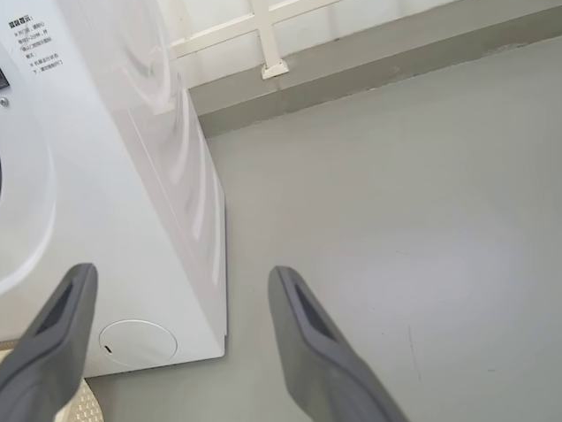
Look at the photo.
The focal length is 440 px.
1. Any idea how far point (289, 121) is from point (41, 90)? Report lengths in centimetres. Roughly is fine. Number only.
76
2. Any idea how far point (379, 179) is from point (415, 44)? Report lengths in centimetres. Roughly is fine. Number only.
40
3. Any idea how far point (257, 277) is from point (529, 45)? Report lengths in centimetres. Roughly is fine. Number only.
78
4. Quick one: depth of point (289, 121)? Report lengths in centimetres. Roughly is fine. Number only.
104
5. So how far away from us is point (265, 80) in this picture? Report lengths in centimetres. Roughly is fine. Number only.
107
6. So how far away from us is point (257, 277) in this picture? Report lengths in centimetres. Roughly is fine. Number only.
66
